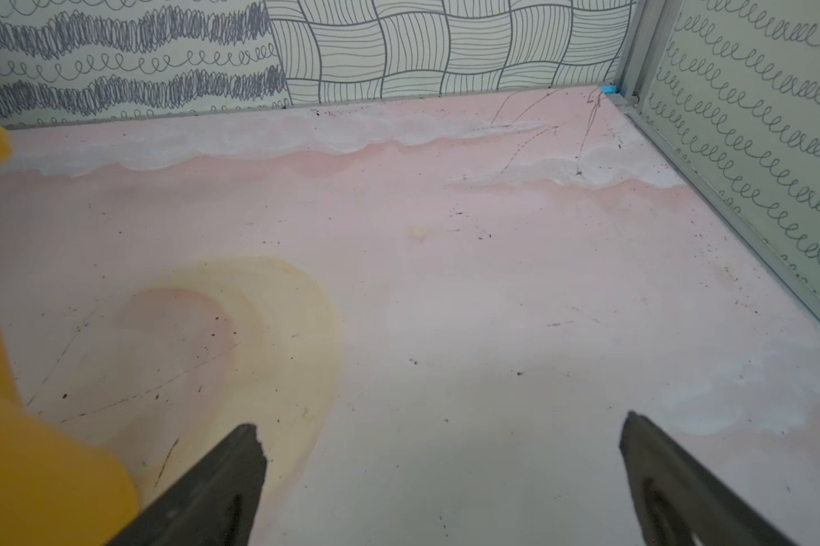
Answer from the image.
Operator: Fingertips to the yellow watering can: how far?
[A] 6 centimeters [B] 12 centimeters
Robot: B
